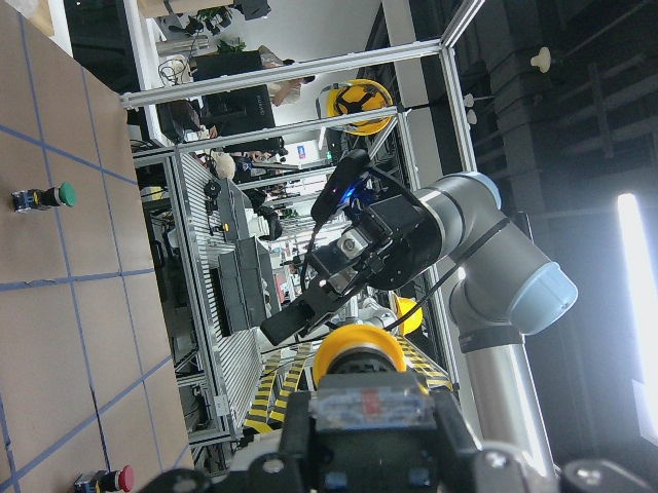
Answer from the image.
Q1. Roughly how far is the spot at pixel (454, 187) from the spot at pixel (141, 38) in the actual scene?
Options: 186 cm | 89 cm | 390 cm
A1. 186 cm

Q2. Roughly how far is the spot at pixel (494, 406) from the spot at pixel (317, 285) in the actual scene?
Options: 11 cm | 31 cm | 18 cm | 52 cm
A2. 31 cm

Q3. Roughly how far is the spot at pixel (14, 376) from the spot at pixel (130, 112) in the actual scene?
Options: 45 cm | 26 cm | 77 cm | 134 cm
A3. 134 cm

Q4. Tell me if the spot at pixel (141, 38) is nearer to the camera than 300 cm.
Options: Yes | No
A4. Yes

